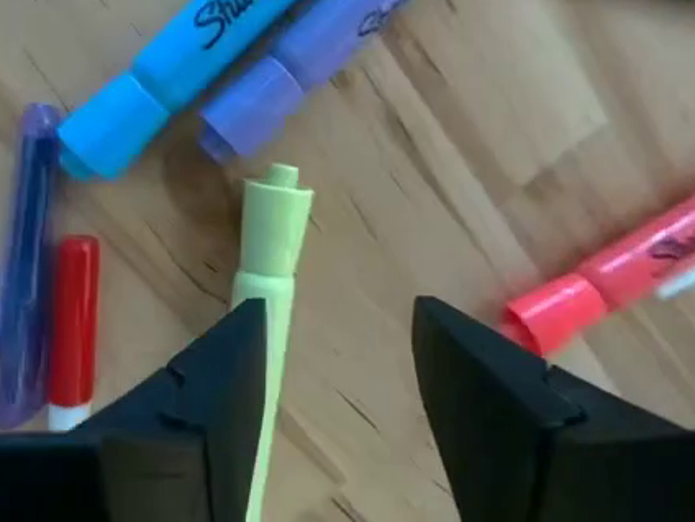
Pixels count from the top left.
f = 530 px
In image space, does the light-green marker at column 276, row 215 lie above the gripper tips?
Yes
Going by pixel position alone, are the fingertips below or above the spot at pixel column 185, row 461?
Above
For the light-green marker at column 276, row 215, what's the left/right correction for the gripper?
Left by 1.6 centimetres
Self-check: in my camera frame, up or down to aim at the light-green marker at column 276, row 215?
Up
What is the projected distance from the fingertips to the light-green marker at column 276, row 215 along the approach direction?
~3.3 centimetres
